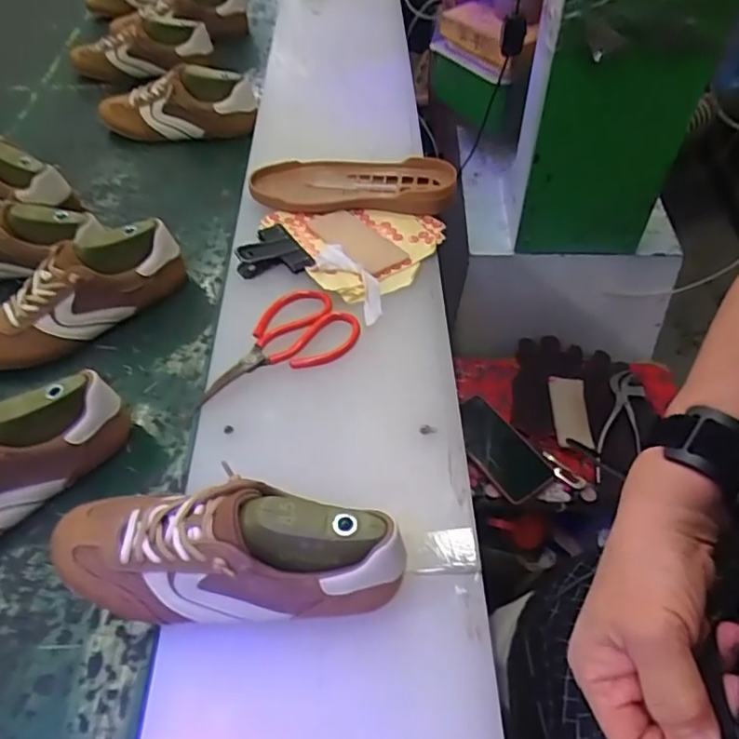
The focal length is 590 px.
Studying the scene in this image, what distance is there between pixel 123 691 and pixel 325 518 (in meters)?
0.23

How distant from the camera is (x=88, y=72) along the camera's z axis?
1.15 metres

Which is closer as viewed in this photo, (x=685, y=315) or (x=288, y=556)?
(x=288, y=556)

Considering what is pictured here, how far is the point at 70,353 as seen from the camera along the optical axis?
0.69 m

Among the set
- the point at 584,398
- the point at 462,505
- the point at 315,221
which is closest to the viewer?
the point at 462,505

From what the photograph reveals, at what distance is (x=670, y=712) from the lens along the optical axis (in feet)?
0.83

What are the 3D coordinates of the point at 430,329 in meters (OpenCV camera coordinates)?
(0.066, -0.044, 0.641)

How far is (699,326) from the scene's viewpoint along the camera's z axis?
164.8 centimetres

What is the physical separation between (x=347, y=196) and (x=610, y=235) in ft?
1.20

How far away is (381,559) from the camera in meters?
0.40

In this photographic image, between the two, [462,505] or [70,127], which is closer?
[462,505]

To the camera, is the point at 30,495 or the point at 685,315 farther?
the point at 685,315

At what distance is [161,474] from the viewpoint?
57.7 cm

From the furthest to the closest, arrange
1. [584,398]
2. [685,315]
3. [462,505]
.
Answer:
[685,315], [584,398], [462,505]

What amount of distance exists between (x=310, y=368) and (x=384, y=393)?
0.08 m

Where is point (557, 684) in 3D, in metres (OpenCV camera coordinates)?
(0.152, 0.256, 0.480)

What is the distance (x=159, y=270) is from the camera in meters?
0.72

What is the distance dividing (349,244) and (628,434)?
0.47m

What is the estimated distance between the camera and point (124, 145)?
1.00m

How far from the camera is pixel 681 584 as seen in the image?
0.907 feet

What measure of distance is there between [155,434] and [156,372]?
0.08m

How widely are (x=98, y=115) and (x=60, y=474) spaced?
0.75 m

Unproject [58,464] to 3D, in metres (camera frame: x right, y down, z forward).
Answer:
(-0.296, 0.091, 0.561)
